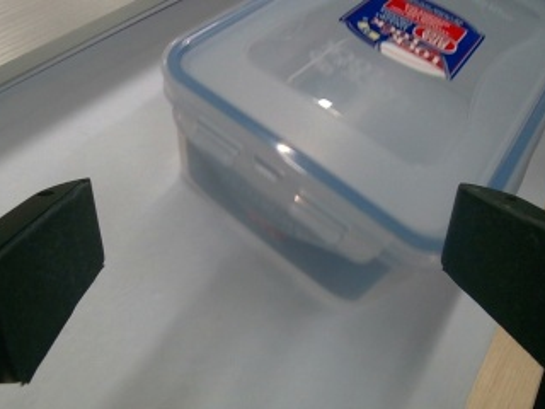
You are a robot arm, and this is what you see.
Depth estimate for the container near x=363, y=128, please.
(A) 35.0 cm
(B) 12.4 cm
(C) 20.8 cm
(B)
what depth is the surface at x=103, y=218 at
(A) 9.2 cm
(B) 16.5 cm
(B)
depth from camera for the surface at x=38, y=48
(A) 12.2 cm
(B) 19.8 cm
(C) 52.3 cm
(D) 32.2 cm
(B)
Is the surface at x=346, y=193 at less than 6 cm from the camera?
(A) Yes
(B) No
(B)
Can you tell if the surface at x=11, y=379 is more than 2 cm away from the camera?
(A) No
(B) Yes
(B)
